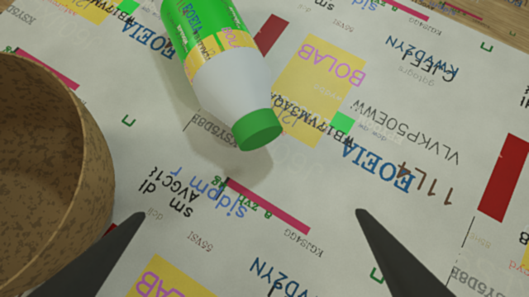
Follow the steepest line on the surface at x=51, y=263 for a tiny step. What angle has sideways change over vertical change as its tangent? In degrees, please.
6
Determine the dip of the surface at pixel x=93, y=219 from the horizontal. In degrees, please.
80
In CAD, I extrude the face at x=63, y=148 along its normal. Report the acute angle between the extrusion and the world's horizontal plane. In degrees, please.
90
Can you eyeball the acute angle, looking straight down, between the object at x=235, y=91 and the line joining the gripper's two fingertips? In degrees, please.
65
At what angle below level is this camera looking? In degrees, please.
71
